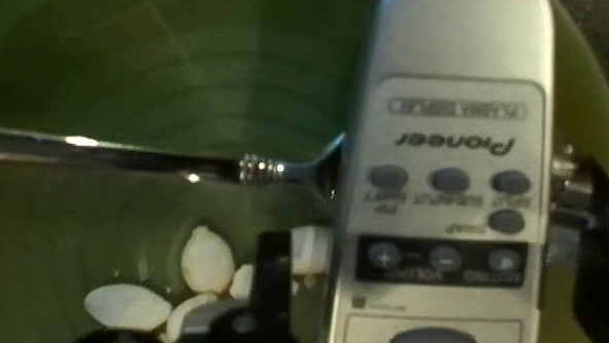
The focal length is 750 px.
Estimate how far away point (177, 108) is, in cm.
17.5
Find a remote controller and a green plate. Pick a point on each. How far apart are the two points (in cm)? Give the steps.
Remote controller: pixel (440, 236), depth ~ 14.7 cm
Green plate: pixel (134, 10), depth ~ 16.6 cm
Gap in the image plane ~ 8.0 cm
Depth gap = 16.6 - 14.7 = 1.9 cm
Total distance = sqrt(gap in the image plane**2 + depth gap**2) = sqrt(8.0**2 + 1.9**2) = 8.2 cm
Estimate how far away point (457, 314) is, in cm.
14.9
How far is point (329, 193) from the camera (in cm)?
17.4
